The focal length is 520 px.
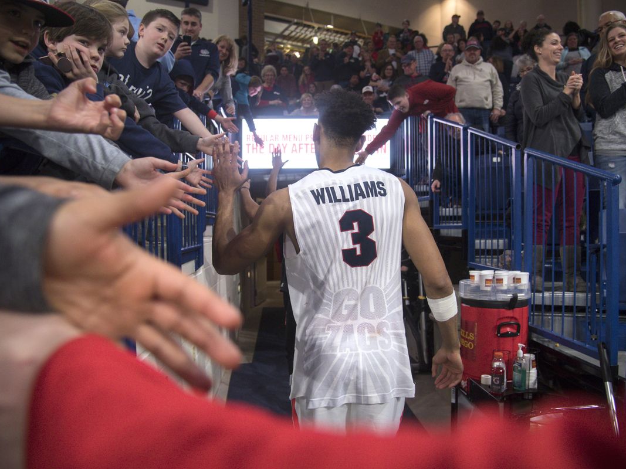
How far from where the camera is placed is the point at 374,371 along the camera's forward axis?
7.01 feet

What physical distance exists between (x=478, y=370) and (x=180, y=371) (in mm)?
3661

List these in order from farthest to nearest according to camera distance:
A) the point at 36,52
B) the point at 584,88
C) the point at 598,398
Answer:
1. the point at 584,88
2. the point at 598,398
3. the point at 36,52

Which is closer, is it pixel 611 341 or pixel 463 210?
pixel 611 341

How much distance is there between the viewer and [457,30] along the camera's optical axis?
1230 centimetres

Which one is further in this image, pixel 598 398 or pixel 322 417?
pixel 598 398

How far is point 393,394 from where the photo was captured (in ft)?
7.13

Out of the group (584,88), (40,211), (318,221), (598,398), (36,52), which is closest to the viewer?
(40,211)

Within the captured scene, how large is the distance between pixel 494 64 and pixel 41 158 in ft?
33.6

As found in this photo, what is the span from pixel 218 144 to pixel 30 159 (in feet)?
2.87

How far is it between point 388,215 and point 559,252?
3.37 m

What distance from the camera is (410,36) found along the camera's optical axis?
13485 millimetres

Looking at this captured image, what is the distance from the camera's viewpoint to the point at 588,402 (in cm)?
315

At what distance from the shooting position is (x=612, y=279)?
3.37 m

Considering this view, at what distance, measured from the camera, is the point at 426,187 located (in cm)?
660

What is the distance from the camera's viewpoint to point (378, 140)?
6.24 meters

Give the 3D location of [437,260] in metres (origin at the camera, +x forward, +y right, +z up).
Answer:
(2.33, 0.56, -0.12)

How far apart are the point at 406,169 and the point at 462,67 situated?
1781 mm

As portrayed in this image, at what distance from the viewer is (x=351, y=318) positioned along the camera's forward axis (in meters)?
2.17

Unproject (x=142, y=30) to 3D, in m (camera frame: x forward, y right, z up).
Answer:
(3.22, -1.04, 1.25)

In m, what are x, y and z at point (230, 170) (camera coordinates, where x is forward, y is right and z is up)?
(2.05, -0.32, 0.25)

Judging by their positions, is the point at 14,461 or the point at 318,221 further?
the point at 318,221

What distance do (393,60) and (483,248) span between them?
755 centimetres
